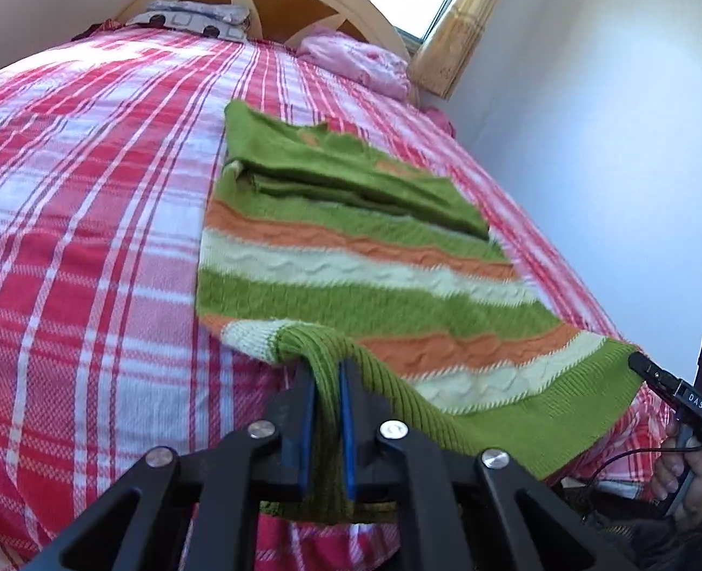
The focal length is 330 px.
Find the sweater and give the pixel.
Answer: (338,258)
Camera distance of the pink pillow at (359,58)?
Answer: About 1.300 m.
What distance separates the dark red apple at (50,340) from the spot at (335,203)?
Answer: No dark red apple in view, so I can't say.
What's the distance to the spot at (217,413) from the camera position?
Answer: Depth: 0.157 m.
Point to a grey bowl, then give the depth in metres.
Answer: I can't answer that: there isn't a grey bowl in the photo.
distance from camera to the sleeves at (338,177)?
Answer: Estimated at 0.348 m.
